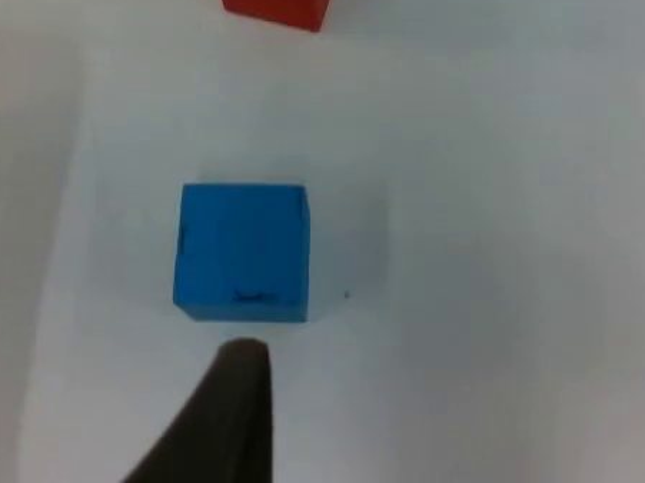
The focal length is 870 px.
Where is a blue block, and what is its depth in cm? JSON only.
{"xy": [245, 233], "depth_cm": 33.9}
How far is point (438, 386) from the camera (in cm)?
36.3
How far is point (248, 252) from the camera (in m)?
0.336
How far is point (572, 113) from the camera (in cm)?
40.3
